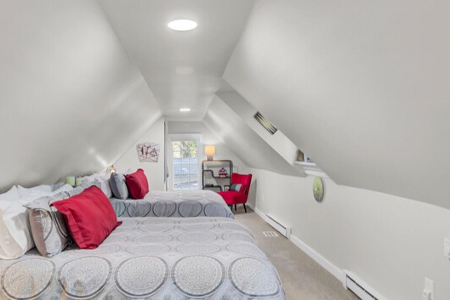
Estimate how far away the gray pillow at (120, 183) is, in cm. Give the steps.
Edges: (115, 171), (122, 199)
True span ≈ 38.5 cm
Span in the image = √((122 - 115)² + (199 - 171)²) = 29 px
Focal length ≈ 340 px
Depth = focal length × true span / span in the image = 340 × 38.5 / 29 = 451.4 cm
